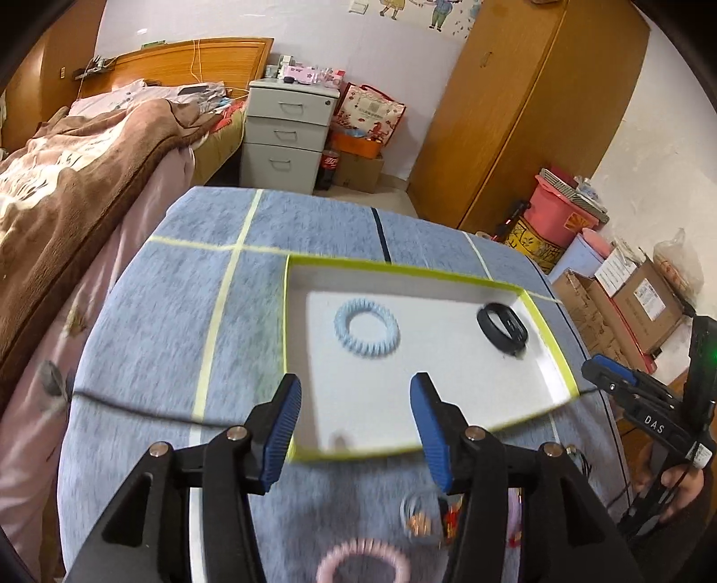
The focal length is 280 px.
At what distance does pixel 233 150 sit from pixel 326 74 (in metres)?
0.660

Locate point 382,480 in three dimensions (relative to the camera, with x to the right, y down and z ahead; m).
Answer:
(0.018, 0.108, 0.149)

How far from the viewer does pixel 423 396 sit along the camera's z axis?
9.9 centimetres

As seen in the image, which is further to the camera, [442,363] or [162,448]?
[442,363]

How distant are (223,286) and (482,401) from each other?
0.781 ft

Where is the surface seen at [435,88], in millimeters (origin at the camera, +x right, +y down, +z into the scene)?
(490, -1331, 1219)

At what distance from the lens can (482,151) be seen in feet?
2.963

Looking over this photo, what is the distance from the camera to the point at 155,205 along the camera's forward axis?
0.446m

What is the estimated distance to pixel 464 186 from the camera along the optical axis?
104.9cm

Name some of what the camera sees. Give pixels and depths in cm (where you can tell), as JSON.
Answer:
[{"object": "tray", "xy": [549, 341], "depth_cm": 25.4}, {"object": "pink coil", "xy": [360, 563]}]

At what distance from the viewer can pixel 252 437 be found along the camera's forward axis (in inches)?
2.91

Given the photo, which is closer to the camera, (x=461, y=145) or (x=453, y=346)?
(x=453, y=346)

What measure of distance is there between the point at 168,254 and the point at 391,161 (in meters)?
1.727

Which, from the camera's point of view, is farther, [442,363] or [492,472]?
[442,363]

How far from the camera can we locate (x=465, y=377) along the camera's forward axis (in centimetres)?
21.9

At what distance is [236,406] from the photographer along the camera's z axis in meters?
0.154

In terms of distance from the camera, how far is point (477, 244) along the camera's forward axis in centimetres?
39.5

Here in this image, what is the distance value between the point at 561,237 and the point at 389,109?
1097 millimetres
